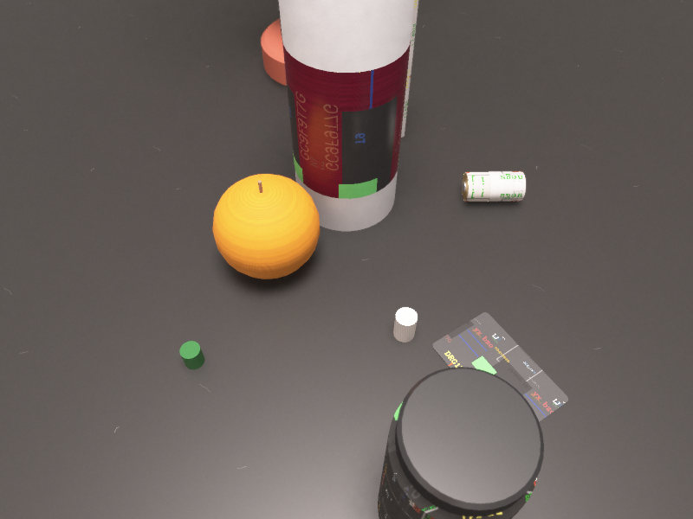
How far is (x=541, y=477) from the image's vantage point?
1.158 feet

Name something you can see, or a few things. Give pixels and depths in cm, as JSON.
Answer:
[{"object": "battery", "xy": [494, 186], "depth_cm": 48.1}, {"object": "cap", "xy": [404, 324], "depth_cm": 39.4}, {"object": "jar", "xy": [461, 449], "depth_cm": 23.5}]

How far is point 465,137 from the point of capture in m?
0.554

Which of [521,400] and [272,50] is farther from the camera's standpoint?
[272,50]

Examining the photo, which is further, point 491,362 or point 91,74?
point 91,74

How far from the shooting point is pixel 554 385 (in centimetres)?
39.1

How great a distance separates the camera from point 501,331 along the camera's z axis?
0.417 m

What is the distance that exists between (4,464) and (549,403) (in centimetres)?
36.0

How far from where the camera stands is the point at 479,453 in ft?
0.766

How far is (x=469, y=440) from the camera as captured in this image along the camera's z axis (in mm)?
237

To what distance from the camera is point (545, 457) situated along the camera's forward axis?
36.1cm

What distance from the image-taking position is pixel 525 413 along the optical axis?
244 millimetres

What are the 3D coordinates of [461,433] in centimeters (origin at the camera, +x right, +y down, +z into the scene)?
(4.9, 7.5, 23.9)

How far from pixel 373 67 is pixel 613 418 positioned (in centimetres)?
28.3

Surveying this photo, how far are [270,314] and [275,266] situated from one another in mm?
42

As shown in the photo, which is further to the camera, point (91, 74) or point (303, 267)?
point (91, 74)

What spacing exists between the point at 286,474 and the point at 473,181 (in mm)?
282

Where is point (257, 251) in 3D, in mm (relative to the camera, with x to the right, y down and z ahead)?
(-63, -6, 396)
